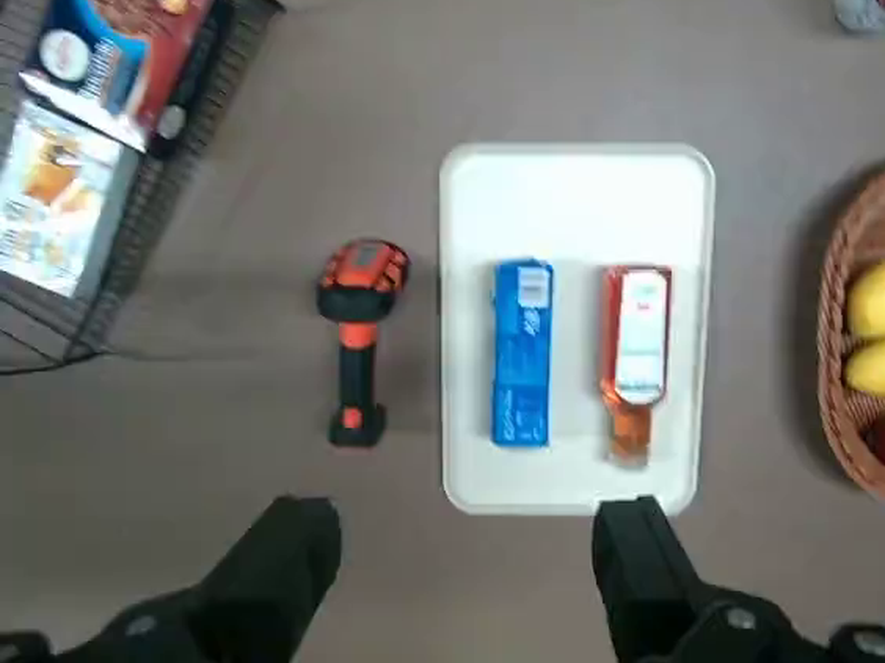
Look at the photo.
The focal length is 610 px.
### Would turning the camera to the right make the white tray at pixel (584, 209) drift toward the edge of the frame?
No.

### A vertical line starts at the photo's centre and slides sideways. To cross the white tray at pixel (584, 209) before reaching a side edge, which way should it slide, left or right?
Right.

